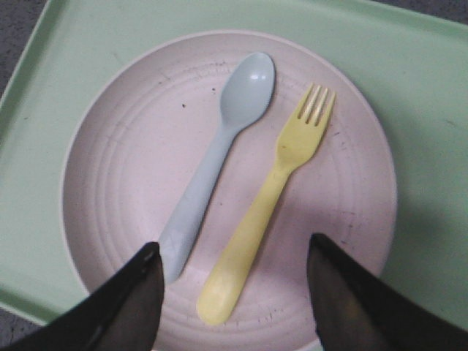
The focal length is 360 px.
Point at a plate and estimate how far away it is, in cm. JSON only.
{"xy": [117, 183], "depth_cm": 23.5}
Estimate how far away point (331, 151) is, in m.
0.226
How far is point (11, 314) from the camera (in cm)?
23.6
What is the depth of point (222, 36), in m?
0.233
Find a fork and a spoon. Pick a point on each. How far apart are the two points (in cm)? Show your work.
Fork: pixel (262, 219), depth ≈ 21.8 cm
Spoon: pixel (212, 167), depth ≈ 22.6 cm
Gap across the image ≈ 4.4 cm
Depth gap = 22.6 - 21.8 = 0.8 cm
Distance = sqrt(gap across the image^2 + depth gap^2) = sqrt(4.4^2 + 0.8^2) = 4.5 cm
